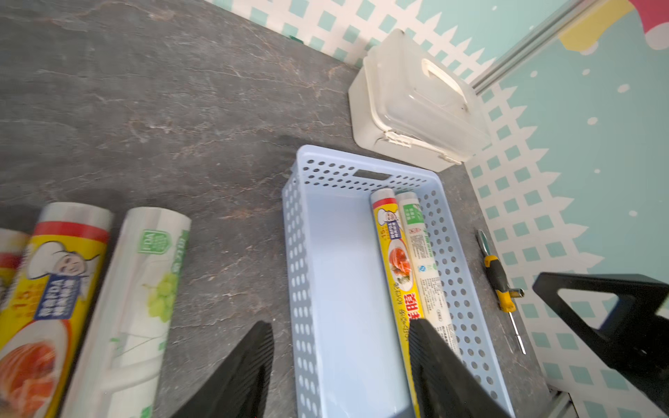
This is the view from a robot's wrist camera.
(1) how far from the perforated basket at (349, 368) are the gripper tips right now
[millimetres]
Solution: The perforated basket at (349, 368) is located 230 millimetres from the end effector's fingertips.
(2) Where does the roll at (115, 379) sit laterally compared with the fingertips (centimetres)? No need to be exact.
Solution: The sideways correction needed to align the end effector with the roll at (115, 379) is 15 centimetres to the left.
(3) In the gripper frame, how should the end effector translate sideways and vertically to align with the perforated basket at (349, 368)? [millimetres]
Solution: In the gripper's own frame, pointing the fingers straight at the perforated basket at (349, 368) calls for a shift of 15 millimetres to the right and 204 millimetres down.
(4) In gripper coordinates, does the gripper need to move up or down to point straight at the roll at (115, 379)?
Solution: In the gripper's own frame, the vertical direction toward the roll at (115, 379) is down.
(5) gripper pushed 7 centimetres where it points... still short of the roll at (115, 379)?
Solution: No.
